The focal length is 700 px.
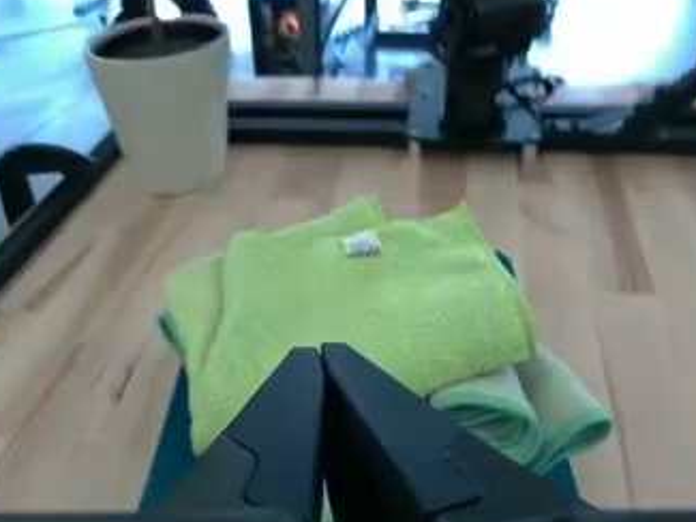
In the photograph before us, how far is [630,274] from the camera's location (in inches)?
21.06

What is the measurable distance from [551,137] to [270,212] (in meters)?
0.283

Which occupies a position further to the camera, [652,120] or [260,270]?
[652,120]

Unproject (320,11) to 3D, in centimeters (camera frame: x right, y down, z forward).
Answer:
(-8.8, -73.7, 205.0)

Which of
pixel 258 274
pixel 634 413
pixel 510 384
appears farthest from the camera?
pixel 634 413

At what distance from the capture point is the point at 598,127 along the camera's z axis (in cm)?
69.8

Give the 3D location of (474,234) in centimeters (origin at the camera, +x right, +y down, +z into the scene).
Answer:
(6.7, -1.5, 39.1)

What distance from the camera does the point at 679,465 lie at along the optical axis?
39.7 cm

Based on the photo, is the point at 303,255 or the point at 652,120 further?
the point at 652,120

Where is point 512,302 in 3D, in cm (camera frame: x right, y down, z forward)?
(7.2, 1.9, 32.2)

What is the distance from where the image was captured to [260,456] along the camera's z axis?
0.068 metres

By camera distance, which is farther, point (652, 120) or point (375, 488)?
point (652, 120)

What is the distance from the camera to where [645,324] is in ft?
1.609

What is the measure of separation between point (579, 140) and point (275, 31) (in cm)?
198.2

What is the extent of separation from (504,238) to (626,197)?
0.124 meters

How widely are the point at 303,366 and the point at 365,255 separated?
29.1 cm

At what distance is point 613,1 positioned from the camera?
133.50 inches

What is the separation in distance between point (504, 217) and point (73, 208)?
0.391 meters

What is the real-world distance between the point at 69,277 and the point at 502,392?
37.8cm

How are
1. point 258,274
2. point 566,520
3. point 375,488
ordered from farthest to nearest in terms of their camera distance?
point 258,274
point 375,488
point 566,520

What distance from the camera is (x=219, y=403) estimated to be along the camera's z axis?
317 millimetres

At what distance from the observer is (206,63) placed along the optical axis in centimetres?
58.5

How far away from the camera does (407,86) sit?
0.802 m
